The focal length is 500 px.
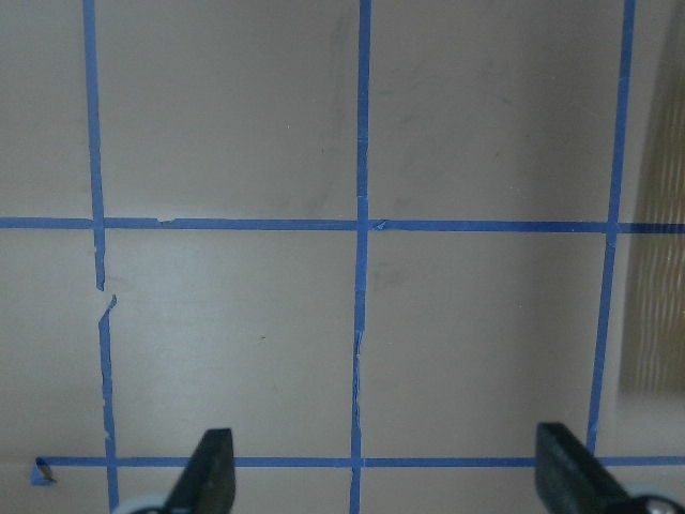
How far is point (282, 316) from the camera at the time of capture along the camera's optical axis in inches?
18.78

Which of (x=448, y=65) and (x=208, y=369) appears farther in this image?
(x=208, y=369)

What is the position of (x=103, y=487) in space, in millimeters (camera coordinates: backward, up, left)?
(-499, -233, 243)

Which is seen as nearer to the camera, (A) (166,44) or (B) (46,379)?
(A) (166,44)

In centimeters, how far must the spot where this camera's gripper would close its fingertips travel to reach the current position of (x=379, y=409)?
34.6

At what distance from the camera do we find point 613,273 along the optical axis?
47.7 cm

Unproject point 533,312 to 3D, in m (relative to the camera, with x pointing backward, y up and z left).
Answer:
(-0.481, -0.053, -0.182)

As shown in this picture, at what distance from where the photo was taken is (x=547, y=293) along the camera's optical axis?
0.479 m

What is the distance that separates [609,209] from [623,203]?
14mm

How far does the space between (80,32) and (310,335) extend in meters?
0.342

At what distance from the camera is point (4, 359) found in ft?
1.569

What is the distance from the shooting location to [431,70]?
446 millimetres

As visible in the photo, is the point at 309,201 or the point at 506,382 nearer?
the point at 309,201

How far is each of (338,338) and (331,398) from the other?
62mm

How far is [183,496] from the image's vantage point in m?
0.110

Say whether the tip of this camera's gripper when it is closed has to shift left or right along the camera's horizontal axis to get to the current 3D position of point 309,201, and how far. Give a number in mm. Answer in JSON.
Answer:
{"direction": "left", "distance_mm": 44}

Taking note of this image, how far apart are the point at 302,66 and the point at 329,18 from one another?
0.155 feet

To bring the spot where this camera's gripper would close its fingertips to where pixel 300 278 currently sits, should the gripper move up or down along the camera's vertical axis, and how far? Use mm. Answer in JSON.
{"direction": "up", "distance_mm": 37}

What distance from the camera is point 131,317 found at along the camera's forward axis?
474mm

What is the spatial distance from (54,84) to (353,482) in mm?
471

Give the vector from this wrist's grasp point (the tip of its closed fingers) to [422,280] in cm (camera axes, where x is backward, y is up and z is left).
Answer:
(-31.4, 3.6, -6.2)

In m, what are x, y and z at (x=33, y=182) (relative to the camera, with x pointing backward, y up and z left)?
(-0.454, 0.068, 0.285)

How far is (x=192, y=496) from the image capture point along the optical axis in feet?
0.362

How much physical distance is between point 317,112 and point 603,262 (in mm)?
305

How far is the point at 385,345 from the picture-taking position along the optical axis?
0.483 meters
